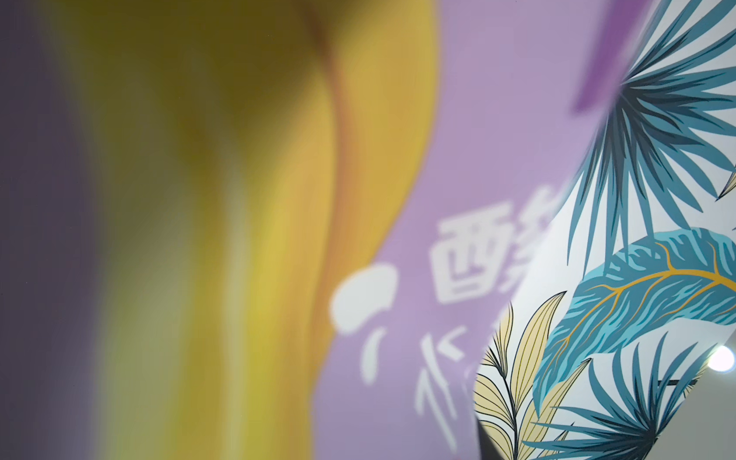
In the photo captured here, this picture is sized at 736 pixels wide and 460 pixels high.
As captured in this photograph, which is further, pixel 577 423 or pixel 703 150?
pixel 577 423

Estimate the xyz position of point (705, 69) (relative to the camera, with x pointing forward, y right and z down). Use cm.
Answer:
(46.3, 57.2, -25.3)

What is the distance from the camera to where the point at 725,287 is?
1.837ft

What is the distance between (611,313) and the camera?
1.871 ft

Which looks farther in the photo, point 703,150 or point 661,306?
point 661,306

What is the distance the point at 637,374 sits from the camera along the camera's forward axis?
60.5 cm

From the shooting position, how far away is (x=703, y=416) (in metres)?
0.62

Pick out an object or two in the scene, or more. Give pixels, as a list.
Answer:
- blurred pouch [467, 142]

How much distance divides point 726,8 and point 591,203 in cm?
34.7

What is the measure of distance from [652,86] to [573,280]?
1.113 ft

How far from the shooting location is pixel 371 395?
0.07m

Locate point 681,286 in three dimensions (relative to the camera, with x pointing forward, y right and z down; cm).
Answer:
(55.8, 62.1, 10.4)

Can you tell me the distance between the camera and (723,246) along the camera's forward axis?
1.769 ft

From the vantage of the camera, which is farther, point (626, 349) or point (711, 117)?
point (626, 349)

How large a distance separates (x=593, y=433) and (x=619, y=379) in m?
0.13

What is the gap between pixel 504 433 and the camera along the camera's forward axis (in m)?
0.64

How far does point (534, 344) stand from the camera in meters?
0.59

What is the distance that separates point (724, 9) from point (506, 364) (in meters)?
0.68
